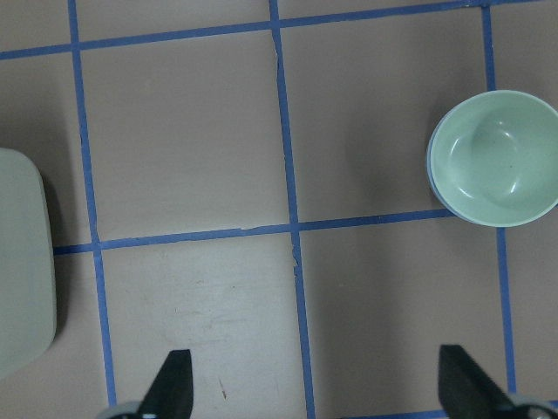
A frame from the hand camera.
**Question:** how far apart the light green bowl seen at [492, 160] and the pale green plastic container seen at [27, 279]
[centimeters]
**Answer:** 53

